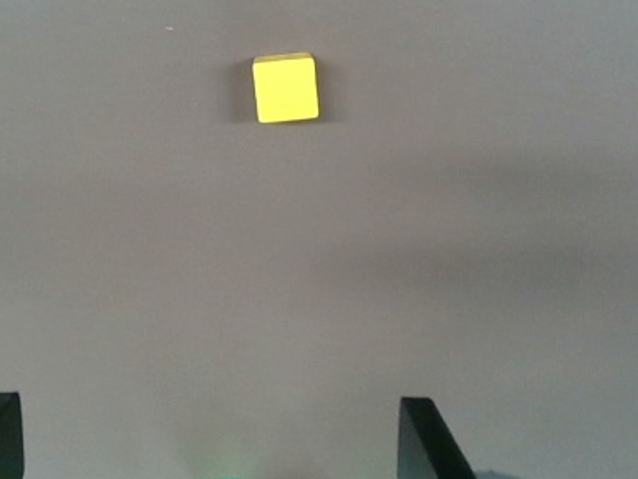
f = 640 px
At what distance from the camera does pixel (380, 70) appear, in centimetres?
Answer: ~55.7 cm
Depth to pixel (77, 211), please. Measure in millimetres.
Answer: ~586 mm
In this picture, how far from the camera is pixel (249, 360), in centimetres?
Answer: ~65.7 cm
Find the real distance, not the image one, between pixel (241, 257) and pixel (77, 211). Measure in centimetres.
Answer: ~16.1 cm
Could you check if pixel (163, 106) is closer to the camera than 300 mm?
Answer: no
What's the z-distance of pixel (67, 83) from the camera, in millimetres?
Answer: ~540 mm
